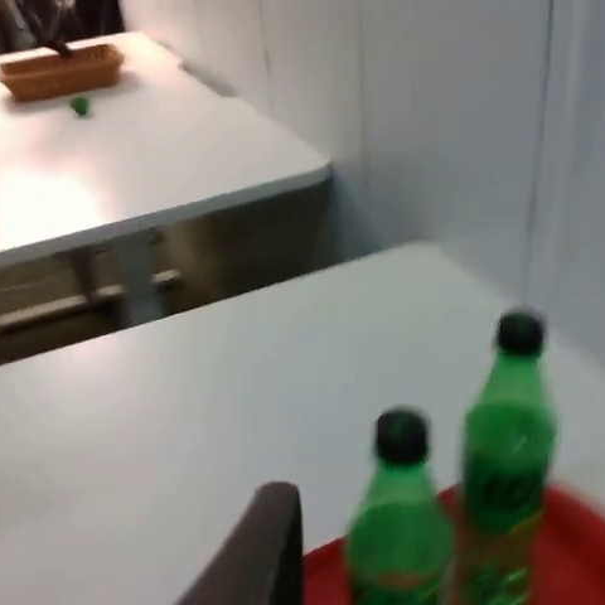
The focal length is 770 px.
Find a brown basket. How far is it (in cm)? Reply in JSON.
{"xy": [58, 71], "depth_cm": 180.3}
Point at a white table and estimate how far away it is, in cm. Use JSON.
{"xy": [188, 417], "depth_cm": 80.1}
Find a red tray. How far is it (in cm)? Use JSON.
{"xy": [603, 555], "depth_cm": 61.6}
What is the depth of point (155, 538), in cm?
66.5
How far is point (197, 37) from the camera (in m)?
1.93
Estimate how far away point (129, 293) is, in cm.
133.6
